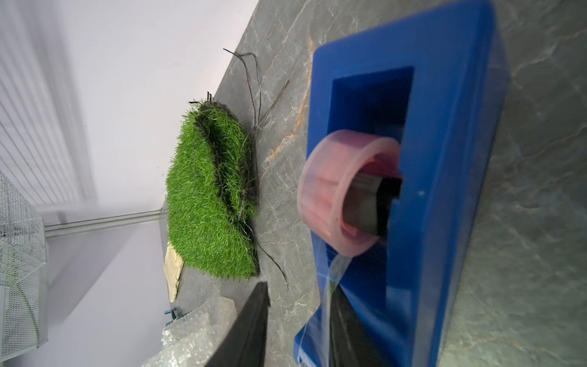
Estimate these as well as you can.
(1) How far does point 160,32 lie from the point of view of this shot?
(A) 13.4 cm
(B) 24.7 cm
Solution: (B)
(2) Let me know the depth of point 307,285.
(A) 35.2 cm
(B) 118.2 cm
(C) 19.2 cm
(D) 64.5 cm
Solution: (C)
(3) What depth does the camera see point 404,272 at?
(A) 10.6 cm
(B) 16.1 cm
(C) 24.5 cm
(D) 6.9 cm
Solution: (D)
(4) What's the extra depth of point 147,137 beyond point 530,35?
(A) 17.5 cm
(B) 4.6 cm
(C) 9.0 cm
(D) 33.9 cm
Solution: (D)
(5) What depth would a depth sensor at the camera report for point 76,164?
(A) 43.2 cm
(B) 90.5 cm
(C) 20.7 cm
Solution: (A)
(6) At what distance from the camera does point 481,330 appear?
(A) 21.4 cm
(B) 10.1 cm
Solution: (B)
